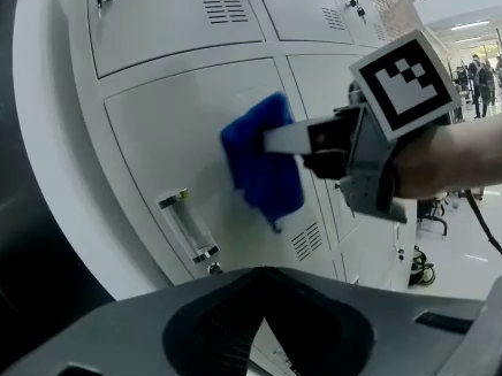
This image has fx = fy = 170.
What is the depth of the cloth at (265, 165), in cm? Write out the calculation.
True size ~ 14.1 cm
Edges: (251, 108), (279, 220)
Size in pixels = sqrt((279 - 251)**2 + (220 - 108)**2) = 115 px
Depth = focal length * true size / size in pixels = 170 * 14.1 / 115 = 20.8 cm
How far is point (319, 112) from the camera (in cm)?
31.6
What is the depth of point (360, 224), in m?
0.422
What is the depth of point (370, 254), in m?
0.471
